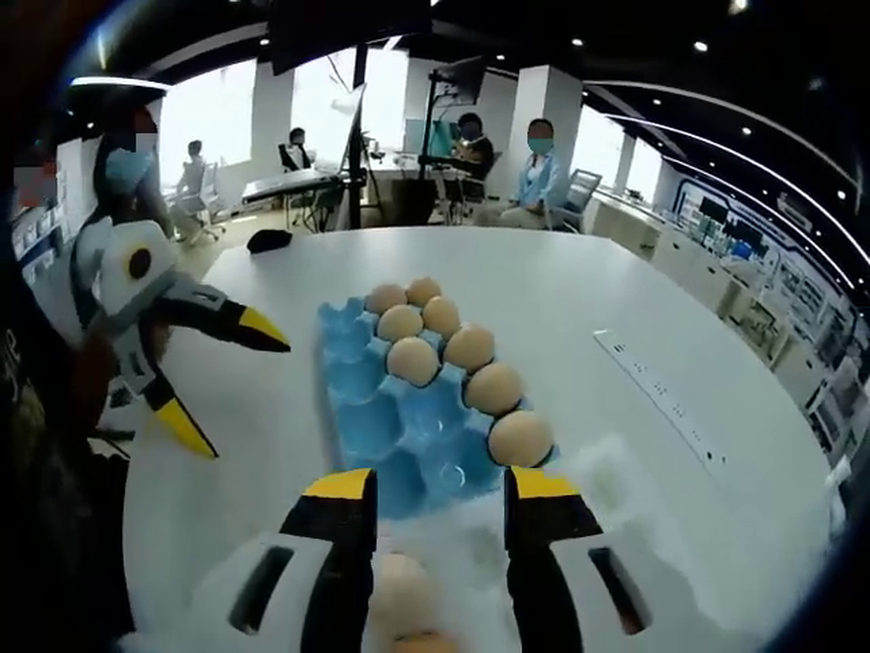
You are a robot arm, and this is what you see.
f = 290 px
Question: After the wrist spins the camera 180 degrees about its viewing axis, where does the white power strip appear, right or left?
a. left
b. right
Answer: a

Question: Nudge the tan egg located at [469, 350] a little leftward in the picture: are the white power strip and the tan egg located at [469, 350] then closer together or further apart?
a. further apart
b. closer together
Answer: a

